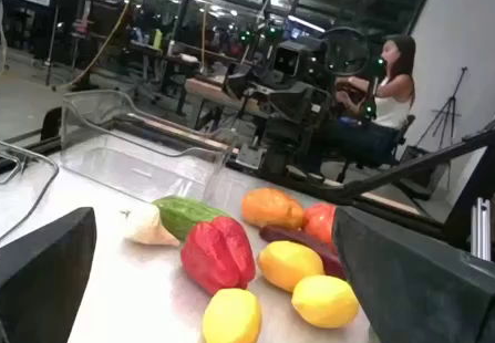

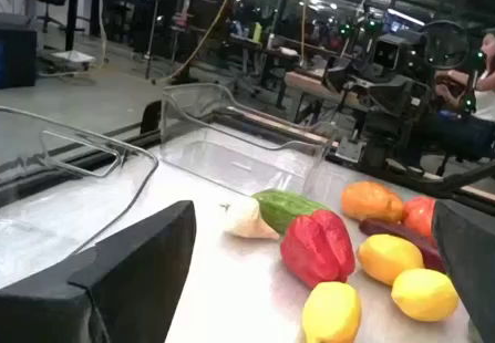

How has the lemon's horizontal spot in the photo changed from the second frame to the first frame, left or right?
left
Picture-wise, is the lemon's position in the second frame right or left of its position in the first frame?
right
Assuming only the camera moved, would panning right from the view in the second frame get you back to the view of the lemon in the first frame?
yes
